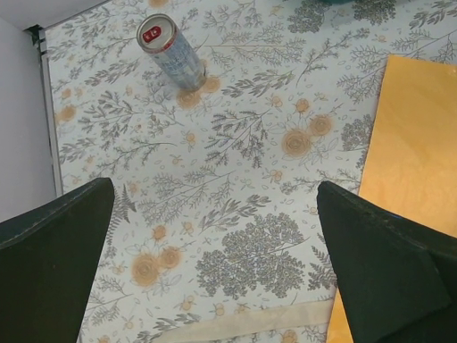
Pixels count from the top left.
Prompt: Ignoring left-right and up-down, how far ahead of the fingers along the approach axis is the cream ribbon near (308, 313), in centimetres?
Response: 3.6 centimetres.

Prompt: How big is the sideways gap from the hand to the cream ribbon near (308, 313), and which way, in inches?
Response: Right by 4.5 inches.

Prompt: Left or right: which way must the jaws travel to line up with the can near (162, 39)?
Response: Left.

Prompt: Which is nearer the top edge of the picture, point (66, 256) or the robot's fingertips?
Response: The robot's fingertips.

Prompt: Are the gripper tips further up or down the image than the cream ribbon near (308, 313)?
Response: Up.

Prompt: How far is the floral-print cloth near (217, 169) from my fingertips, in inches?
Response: 14.2 inches.

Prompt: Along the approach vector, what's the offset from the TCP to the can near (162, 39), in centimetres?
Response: 29.2 centimetres.

